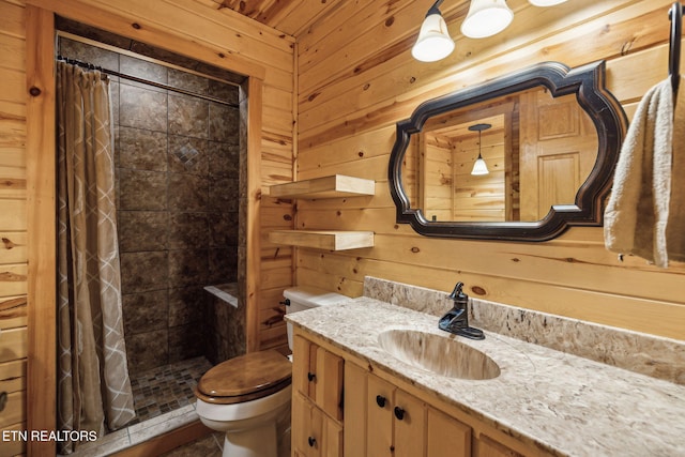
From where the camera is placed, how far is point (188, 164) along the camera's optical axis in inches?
102

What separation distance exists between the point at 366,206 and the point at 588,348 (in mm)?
1057

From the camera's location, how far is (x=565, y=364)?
0.84 m

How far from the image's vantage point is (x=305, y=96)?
6.68 feet

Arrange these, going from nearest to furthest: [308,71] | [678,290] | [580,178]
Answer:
[678,290]
[580,178]
[308,71]

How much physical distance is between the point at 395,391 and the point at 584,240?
73cm

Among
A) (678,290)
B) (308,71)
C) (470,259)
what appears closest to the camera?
(678,290)

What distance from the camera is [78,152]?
161 centimetres

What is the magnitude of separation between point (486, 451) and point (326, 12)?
7.26 feet

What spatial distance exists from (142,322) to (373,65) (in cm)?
254

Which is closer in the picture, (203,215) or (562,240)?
(562,240)

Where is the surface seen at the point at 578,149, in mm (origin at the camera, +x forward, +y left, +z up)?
(915, -732, 246)

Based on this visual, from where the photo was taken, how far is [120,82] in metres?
2.29

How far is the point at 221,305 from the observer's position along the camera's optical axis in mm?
2309

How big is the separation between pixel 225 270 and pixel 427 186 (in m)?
2.20

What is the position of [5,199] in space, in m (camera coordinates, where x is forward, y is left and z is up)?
(1.26, 1.44, 0.12)

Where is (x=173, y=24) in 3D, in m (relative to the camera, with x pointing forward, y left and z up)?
(1.64, 0.94, 1.13)

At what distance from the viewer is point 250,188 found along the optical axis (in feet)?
6.16

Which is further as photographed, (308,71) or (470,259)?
(308,71)

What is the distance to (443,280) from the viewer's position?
1.26 m

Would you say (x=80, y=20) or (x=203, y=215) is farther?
(x=203, y=215)

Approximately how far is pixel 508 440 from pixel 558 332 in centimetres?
50

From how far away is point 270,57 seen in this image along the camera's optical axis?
6.55 ft
